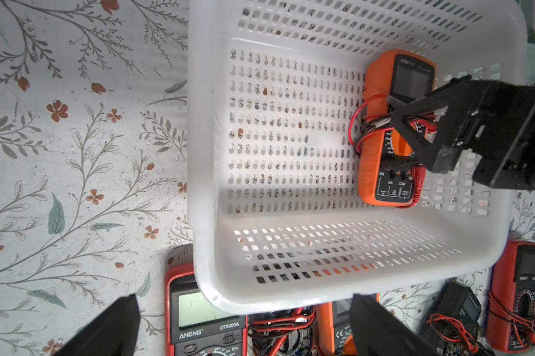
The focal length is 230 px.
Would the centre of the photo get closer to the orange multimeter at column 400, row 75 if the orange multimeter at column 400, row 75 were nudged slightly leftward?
yes
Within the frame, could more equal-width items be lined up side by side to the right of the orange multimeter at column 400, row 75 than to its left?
no
